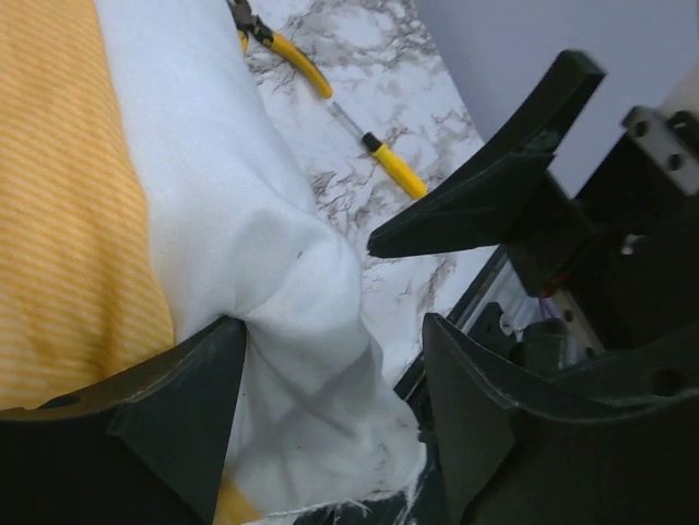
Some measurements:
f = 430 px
Behind the spot at pixel (x=507, y=392), at a greater camera distance, sits the spot at pixel (x=590, y=387), by 5.2cm.
Between the spot at pixel (x=656, y=220) and the spot at pixel (x=172, y=337), the lens is nearest to the spot at pixel (x=172, y=337).
The direct distance between the spot at pixel (x=551, y=127) and the spot at pixel (x=283, y=471) works out to 18.1cm.
Given the spot at pixel (x=283, y=471) and the spot at pixel (x=405, y=338), the farther one from the lens is the spot at pixel (x=405, y=338).
In camera coordinates, the spot at pixel (x=551, y=127) has a depth of 17.6cm.
